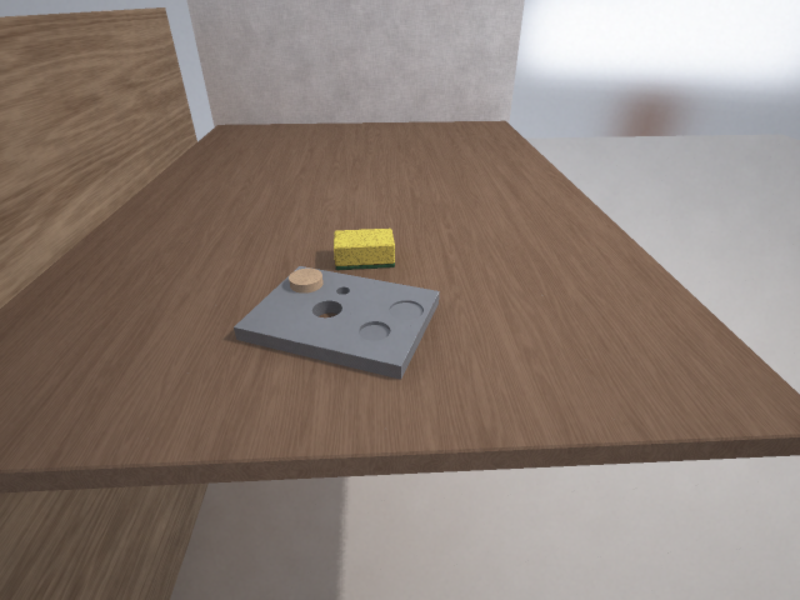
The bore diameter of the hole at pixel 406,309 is 4.1 centimeters.
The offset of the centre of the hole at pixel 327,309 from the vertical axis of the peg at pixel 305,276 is 6.5 centimeters.
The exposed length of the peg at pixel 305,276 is 1.2 centimeters.
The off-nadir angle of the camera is 56°.
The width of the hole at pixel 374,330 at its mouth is 3.5 centimeters.
